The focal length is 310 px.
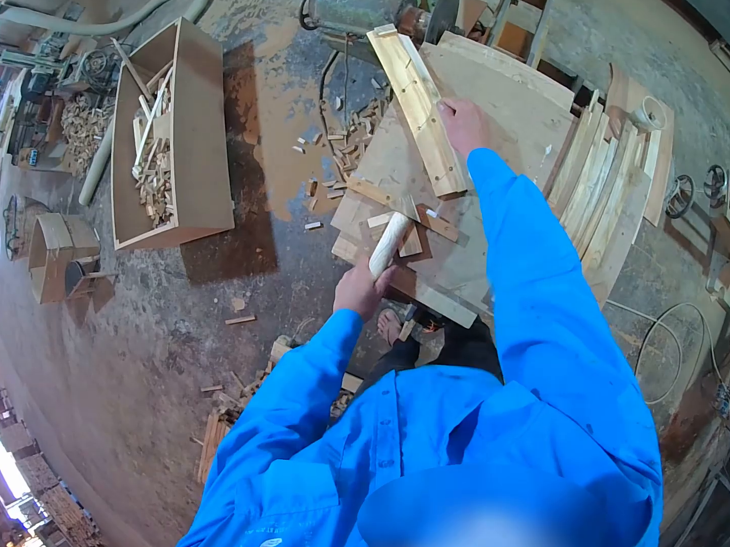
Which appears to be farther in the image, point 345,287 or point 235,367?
point 235,367

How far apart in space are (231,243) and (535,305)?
164.7cm

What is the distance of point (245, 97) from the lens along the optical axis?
156.7 centimetres

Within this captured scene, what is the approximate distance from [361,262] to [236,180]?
1.319 meters

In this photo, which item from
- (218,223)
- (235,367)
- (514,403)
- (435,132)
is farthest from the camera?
(235,367)

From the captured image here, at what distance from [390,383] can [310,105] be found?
1519mm

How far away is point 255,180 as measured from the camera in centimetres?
156.5

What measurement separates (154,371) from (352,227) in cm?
213.6

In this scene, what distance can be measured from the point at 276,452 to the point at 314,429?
84 millimetres

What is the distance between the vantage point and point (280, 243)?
156.9 centimetres

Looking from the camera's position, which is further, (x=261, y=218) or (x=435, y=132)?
(x=261, y=218)

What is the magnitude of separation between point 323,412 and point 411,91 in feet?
2.030

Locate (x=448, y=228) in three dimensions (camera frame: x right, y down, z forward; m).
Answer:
(0.160, -0.085, 0.578)

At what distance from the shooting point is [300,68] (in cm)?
147.8

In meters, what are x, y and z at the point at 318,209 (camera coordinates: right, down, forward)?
(-0.229, -0.317, 1.520)

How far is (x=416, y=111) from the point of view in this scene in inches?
22.41

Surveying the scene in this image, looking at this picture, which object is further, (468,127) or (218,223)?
(218,223)

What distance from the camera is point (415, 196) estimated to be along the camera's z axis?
602 mm

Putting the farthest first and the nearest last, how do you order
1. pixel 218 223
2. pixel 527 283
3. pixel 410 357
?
1. pixel 218 223
2. pixel 410 357
3. pixel 527 283

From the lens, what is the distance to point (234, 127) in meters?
1.580

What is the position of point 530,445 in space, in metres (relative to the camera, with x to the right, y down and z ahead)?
(0.134, 0.134, 0.195)

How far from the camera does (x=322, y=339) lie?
50.5 cm

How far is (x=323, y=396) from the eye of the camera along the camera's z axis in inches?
17.17
